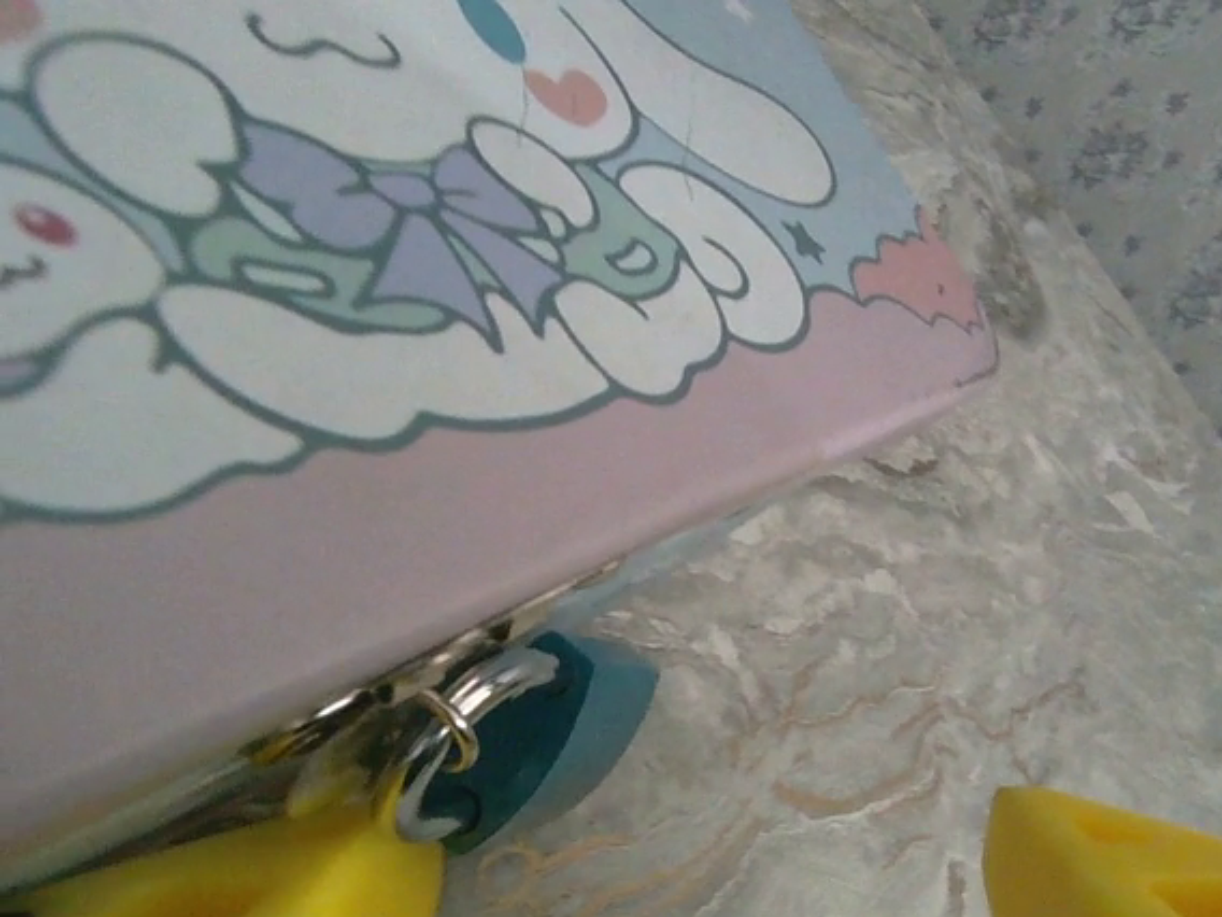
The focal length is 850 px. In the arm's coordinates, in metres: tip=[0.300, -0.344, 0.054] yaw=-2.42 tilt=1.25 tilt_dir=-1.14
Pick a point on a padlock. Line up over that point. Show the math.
Padlock: pixel (538, 743)
Spot straight below the gripper: (517, 901)
Error right in the picture ≈ -0.019 m (as if seen from straight overhead; perspective puts the point's pixel right of the landing spot)
Error up in the picture ≈ 0.005 m
Picture right, in the arm's axes = (cos(yaw), sin(yaw)) = (cos(-2.42), sin(-2.42)) = (-0.751, -0.661)
Picture up, in the arm's axes = (-sin(yaw), cos(yaw)) = (0.661, -0.751)
Move = error right × picture right + error up × picture up = -0.019 × (-0.751, -0.661) + 0.005 × (0.661, -0.751) = (0.018, 0.009) m
Target = tip + move = (0.300, -0.344) + (0.018, 0.009) = (0.318, -0.335) m
Length of the move = √(0.018² + 0.009²) = 0.02012 m
Lined up to begin with (within 0.02 m)? 0.02012 ≥ 0.02, so no
